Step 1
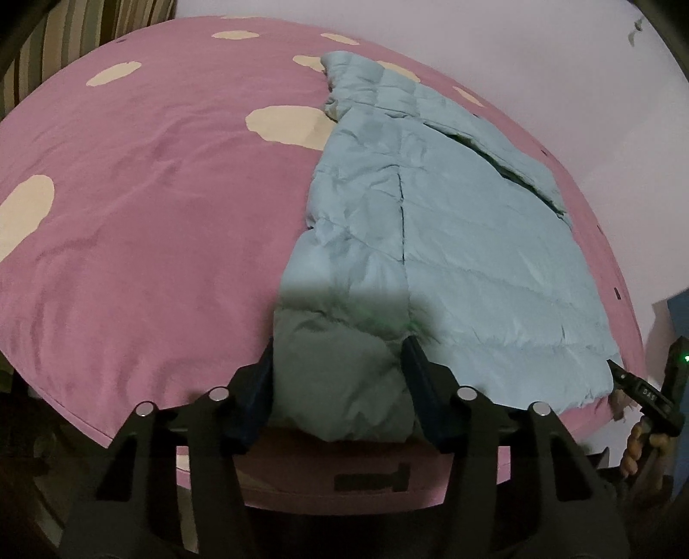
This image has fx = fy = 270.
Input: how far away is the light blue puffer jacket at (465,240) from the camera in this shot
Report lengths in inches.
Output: about 7.1in
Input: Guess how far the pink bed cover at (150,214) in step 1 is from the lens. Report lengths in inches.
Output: about 4.6in
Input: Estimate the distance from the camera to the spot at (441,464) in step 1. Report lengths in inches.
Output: about 4.3in
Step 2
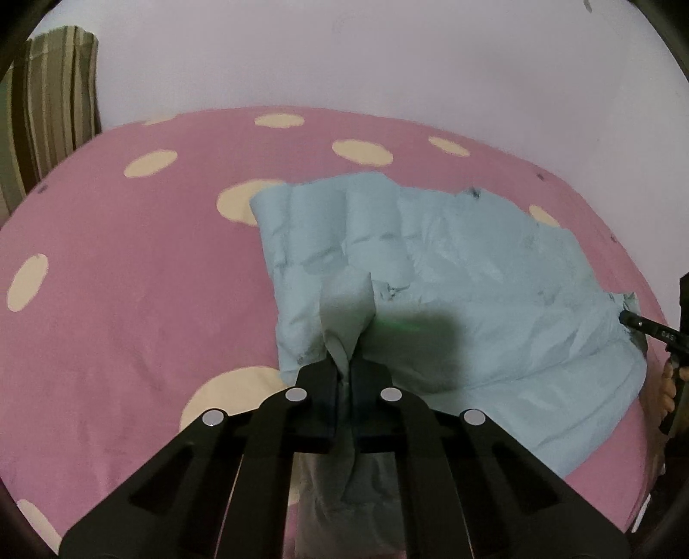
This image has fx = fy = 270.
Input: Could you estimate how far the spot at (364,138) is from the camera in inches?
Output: about 20.0in
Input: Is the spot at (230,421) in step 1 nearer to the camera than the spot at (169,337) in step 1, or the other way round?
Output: the spot at (230,421) in step 1
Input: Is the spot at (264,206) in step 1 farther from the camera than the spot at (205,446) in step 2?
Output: yes
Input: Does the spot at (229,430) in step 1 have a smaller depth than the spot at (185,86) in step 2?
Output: yes
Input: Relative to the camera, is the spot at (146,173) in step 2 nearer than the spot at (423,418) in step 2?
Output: no
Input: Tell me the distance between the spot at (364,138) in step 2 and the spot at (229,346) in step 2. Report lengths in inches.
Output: about 19.7in
